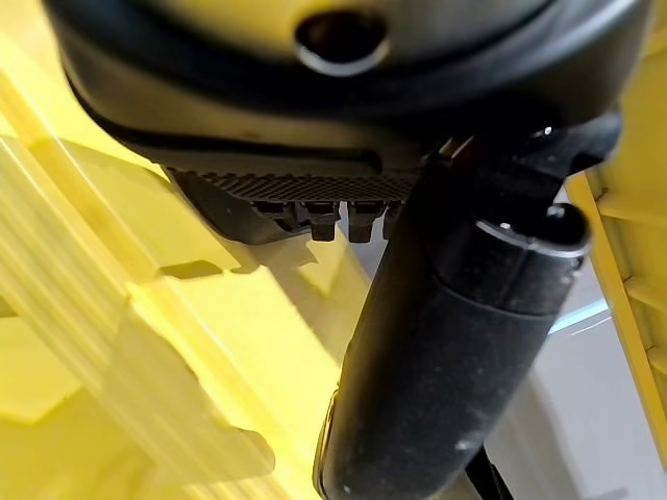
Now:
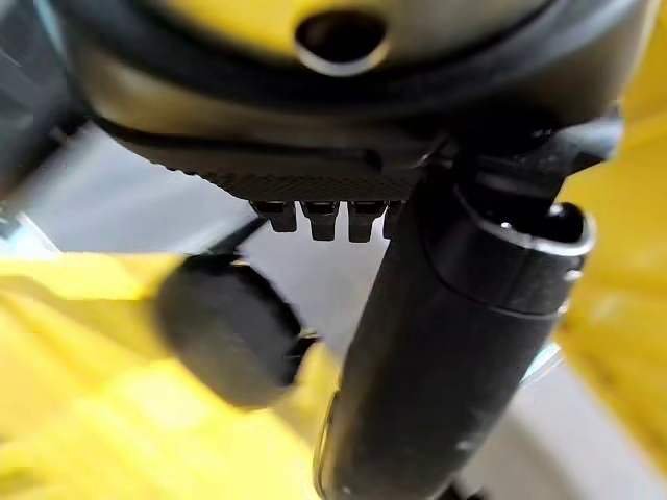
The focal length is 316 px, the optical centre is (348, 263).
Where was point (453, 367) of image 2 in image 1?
on the gripper
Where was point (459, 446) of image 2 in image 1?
on the gripper
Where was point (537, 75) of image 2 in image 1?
on the gripper
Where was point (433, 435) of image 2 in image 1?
on the gripper
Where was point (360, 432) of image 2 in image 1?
on the gripper
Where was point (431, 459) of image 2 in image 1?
on the gripper
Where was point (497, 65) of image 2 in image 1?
on the gripper
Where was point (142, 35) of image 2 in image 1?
on the gripper
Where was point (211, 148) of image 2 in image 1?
on the gripper
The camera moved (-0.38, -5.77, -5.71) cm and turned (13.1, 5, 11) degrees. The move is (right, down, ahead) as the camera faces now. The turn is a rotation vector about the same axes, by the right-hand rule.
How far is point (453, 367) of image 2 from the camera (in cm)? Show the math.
In image 1: it moves with the camera, so can't triangulate
Depth by eye ≈ 6.5 cm
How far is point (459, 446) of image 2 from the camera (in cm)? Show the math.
In image 1: it moves with the camera, so can't triangulate
Depth by eye ≈ 7.2 cm
